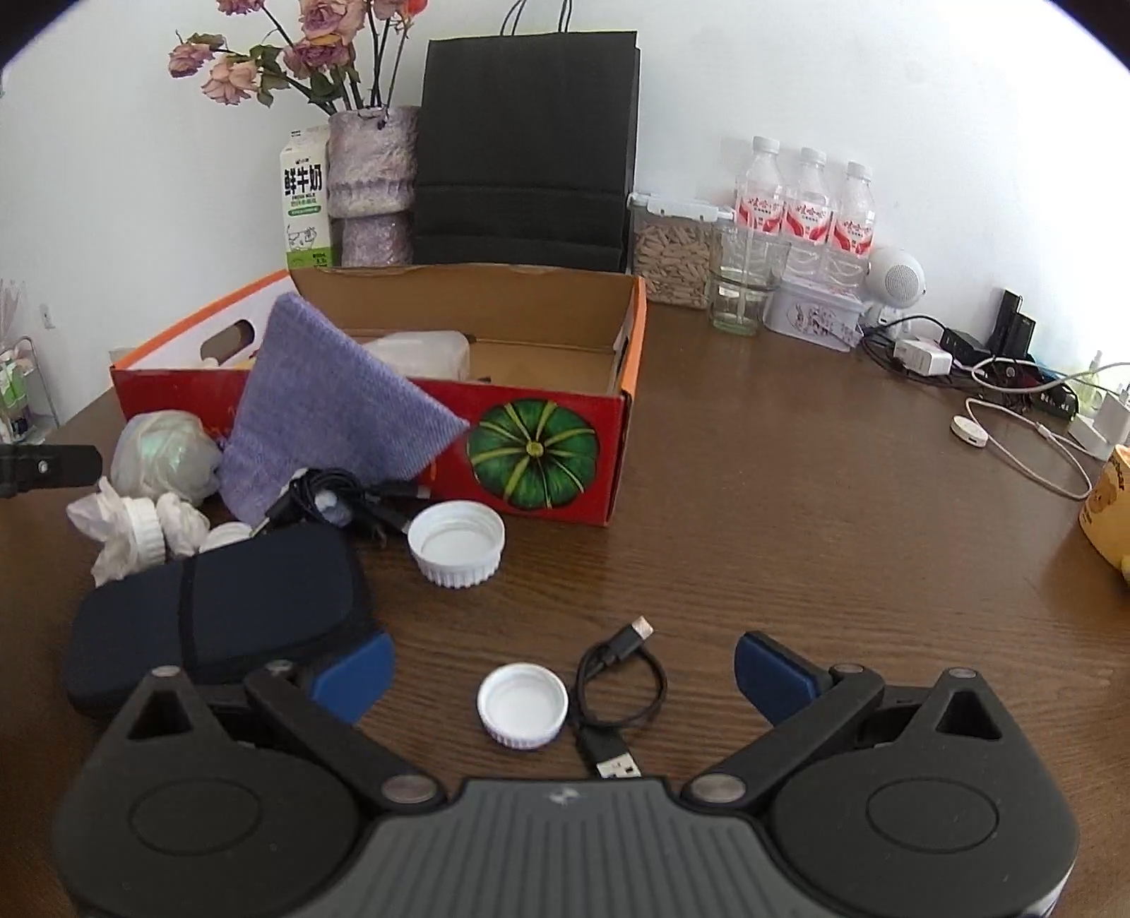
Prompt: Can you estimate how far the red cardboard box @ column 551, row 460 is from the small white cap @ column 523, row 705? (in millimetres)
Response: about 107 millimetres

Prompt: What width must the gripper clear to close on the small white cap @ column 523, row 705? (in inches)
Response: about 1.2 inches

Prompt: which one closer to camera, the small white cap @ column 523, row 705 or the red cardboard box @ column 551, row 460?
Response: the small white cap

